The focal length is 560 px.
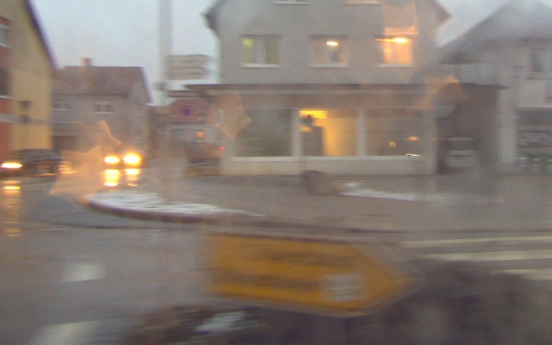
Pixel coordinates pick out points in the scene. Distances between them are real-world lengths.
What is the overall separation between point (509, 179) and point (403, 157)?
5.48 m

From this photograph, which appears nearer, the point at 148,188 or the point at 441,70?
the point at 148,188

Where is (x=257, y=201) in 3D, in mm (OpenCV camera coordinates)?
(-372, 575, 11934)

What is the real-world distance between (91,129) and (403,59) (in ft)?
99.0

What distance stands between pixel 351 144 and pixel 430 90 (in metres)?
4.39

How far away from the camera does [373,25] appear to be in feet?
81.8

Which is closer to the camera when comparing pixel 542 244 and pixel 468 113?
pixel 542 244

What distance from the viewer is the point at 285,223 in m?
9.61

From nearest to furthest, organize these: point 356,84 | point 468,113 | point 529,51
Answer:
1. point 356,84
2. point 529,51
3. point 468,113

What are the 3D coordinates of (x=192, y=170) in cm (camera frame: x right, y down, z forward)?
(-368, -12, 2585)

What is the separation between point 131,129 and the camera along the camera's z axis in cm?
5833

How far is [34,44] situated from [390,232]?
34100mm

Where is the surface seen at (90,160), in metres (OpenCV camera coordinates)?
(-14.52, -1.03, 46.26)

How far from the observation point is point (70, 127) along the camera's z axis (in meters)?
46.1

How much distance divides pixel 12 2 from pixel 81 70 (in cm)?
2506

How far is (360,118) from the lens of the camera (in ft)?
83.1

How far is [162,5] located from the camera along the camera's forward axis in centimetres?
1230

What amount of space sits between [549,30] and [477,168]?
740cm

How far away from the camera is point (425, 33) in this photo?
976 inches

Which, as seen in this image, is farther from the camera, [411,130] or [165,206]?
[411,130]

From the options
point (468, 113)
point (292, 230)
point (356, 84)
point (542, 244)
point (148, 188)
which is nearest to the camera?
point (542, 244)

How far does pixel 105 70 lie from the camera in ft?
193

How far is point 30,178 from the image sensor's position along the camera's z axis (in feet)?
82.1
